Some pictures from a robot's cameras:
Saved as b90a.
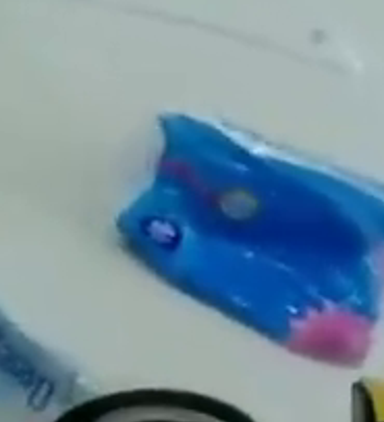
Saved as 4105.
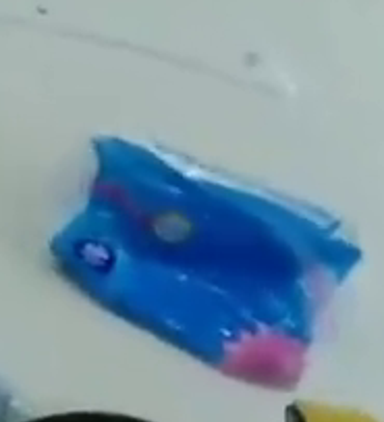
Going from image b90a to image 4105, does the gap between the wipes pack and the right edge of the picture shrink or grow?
grow

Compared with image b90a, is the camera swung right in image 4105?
yes

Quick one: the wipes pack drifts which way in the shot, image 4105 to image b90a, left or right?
right

